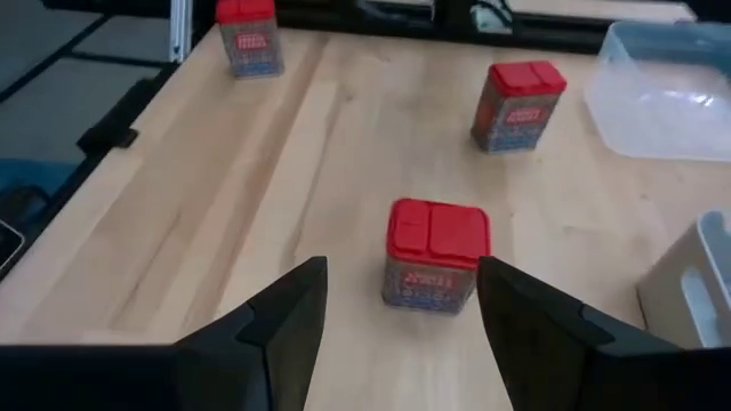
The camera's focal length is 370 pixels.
Input: How far to go forward till I'm level with the small jar at pixel <438, 241> in cm? Digits only.
Output: 11.3
Input: Give me the side offset to the small jar at pixel <438, 241>, measured from the fingertips. I need it in cm.
Output: right: 3.3
